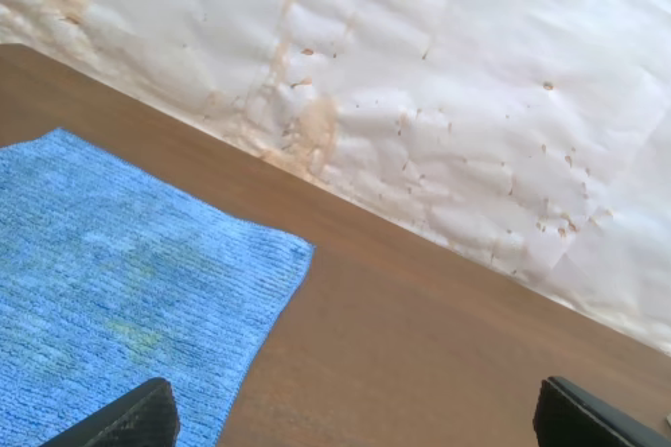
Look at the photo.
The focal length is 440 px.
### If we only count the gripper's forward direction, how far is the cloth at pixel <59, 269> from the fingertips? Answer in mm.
185

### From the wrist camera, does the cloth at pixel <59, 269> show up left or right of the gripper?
left

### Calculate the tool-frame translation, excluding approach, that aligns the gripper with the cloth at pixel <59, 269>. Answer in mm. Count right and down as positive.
[-218, 80]

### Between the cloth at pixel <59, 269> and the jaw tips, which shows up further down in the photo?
the jaw tips

